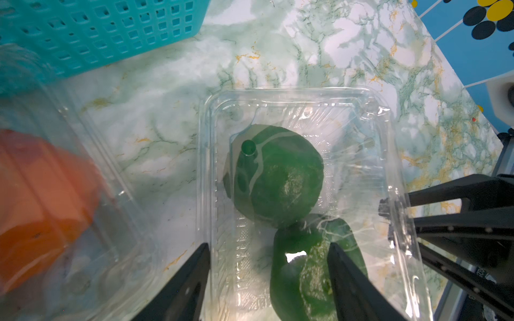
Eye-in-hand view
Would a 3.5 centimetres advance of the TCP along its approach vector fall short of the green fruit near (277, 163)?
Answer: Yep.
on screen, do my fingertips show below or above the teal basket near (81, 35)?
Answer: Below.
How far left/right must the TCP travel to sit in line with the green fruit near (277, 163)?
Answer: Right 0.8 centimetres.
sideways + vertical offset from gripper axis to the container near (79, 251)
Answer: Left 12.8 centimetres, down 2.6 centimetres.
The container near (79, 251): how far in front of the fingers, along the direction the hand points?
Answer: ~1.9 centimetres.
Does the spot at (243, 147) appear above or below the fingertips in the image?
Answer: Above.
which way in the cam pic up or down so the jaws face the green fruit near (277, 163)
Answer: Up.
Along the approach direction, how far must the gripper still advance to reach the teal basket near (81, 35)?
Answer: ~6.4 centimetres.
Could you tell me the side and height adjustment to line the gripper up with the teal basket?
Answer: Left 11.1 centimetres, up 9.7 centimetres.
